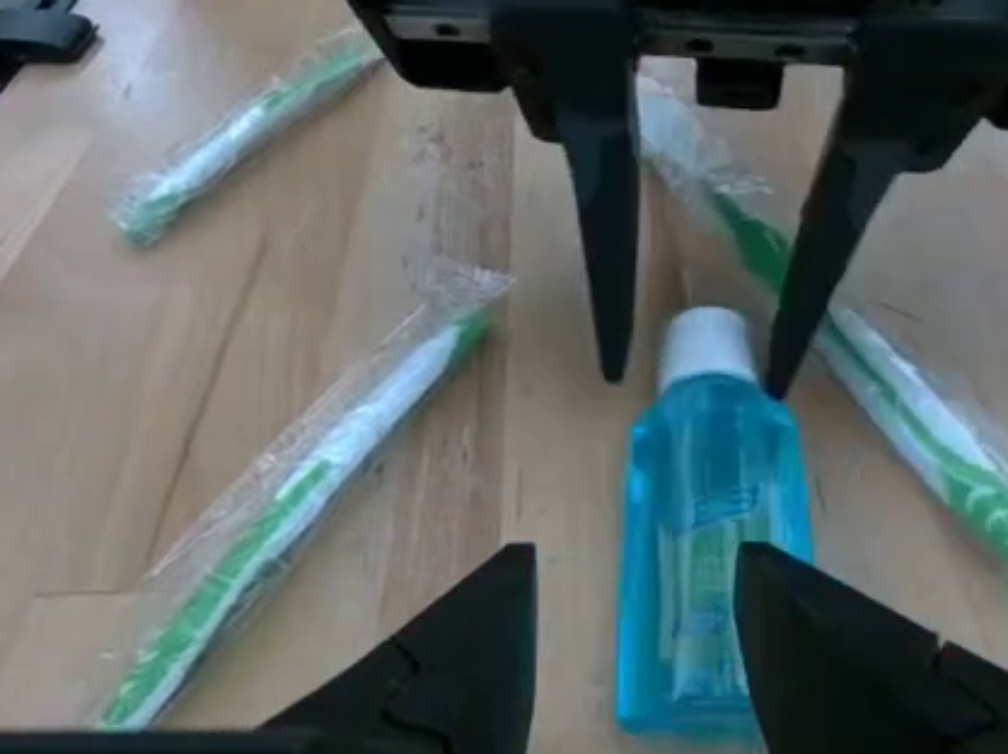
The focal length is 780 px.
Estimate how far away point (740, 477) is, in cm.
15.4
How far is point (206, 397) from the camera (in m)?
0.191
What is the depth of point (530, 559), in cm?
10.0
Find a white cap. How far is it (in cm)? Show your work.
Position in the image: (709, 329)
Edges: (664, 351), (748, 343)
Size in the image = sqrt((748 - 664)^2 + (351 - 343)^2) = 84 px
Real size ≈ 1.9 cm
Distance = focal length * real size / size in the image = 780 * 1.9 / 84 = 17.6 cm
